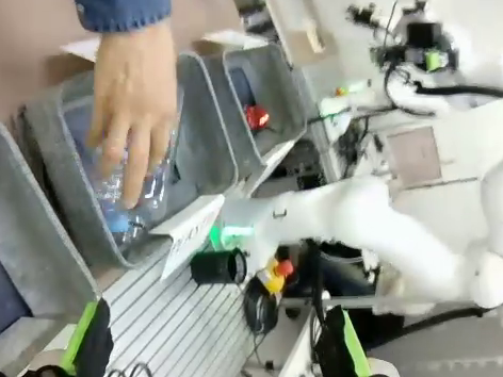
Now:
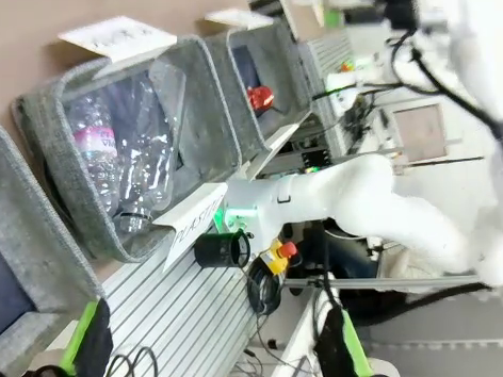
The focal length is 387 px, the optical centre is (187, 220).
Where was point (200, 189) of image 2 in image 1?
[197, 201]
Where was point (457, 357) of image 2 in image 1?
[456, 375]
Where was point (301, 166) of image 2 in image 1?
[296, 189]
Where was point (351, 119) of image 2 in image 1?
[345, 144]
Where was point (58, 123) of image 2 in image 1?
[58, 128]
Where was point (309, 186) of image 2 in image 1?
[305, 202]
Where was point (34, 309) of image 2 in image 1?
[30, 314]
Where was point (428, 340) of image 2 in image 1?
[427, 360]
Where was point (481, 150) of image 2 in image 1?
[474, 170]
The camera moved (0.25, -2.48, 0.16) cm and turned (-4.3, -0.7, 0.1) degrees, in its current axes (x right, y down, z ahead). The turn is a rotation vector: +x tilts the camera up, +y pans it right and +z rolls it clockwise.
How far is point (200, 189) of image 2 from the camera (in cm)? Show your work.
Match in image 1: (197, 201)
Lens distortion: small
Without the rotation = (197, 201) rotated by (4.3, 0.7, -0.1) degrees = (202, 172)
Shift in y = 172 - 189 = -17 px
Pixels from centre = 172 - 220 = -48 px
Depth = (focal length * move down - pixels from centre * move ahead) / shift = (387 * (-2.48) - (-48) * 0.16) / (-17) = (-959.76 - (-7.68)) / (-17) = -952.08 / (-17) = 56.0 cm
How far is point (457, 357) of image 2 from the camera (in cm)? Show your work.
Match in image 1: (456, 375)
Lens distortion: too large to triangulate
Estimated depth: about 195.4 cm
